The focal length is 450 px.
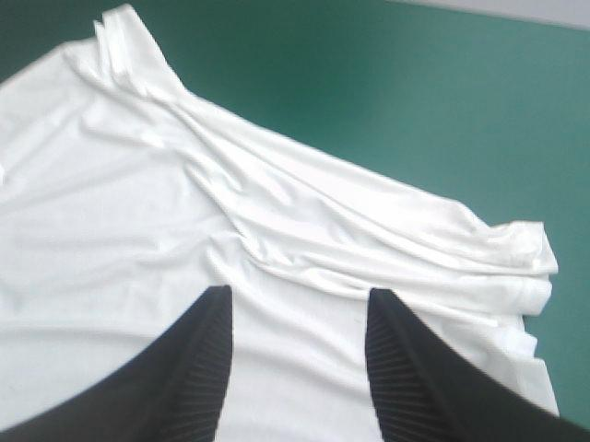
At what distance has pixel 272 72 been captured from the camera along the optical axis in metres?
0.566

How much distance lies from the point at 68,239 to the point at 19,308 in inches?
2.91

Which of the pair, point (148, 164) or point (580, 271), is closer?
point (580, 271)

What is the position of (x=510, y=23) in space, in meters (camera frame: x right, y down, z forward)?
(0.264, -0.216, 0.562)

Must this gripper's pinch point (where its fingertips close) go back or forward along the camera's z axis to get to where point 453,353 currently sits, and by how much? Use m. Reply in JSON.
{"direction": "back", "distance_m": 0.034}

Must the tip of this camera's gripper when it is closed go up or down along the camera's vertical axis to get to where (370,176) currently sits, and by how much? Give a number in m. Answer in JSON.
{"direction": "up", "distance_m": 0.056}

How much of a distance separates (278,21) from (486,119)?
0.300 meters

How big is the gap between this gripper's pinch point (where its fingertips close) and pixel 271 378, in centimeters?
28.0

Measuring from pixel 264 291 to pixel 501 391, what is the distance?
0.352 meters

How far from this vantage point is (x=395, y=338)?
0.093 metres

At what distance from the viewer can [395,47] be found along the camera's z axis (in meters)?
0.565

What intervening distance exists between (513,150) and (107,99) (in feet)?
1.527

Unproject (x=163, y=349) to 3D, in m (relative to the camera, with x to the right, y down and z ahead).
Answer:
(-0.025, 0.028, 0.086)

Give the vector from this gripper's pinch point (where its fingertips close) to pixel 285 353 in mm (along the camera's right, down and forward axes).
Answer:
(-9, 98, 264)

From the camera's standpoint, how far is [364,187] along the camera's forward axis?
46.2 centimetres

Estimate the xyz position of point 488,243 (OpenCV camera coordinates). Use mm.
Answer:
(175, 40, 415)

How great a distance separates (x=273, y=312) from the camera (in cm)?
40.3

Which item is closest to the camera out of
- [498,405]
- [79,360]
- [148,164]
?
[498,405]

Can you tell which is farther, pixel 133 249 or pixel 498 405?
pixel 133 249

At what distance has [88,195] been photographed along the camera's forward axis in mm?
481

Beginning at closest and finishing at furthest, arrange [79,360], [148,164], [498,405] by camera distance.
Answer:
[498,405] → [79,360] → [148,164]

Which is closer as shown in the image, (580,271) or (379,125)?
(580,271)

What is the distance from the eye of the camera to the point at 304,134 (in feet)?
1.669

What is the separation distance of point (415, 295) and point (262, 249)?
146mm

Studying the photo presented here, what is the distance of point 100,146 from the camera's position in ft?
1.692

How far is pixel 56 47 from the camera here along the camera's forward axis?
62.5 cm

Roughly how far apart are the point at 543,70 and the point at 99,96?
52.2 cm
